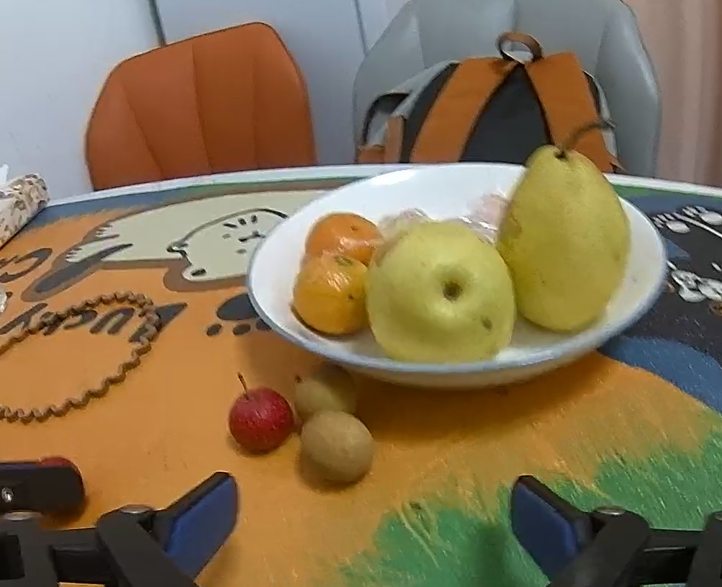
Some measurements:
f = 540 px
[request] how far away is point (362, 244) from the camera in this shot
I need it in inches.
[reply] 10.9 inches
[request] What's the straight distance from point (362, 244) over to point (27, 287) (inches)?
[reply] 13.2 inches
[request] the depth at point (229, 266) (inches)?
[reply] 14.4 inches
[request] What distance is there between point (468, 6) and point (468, 356) (inches)?
[reply] 30.7 inches
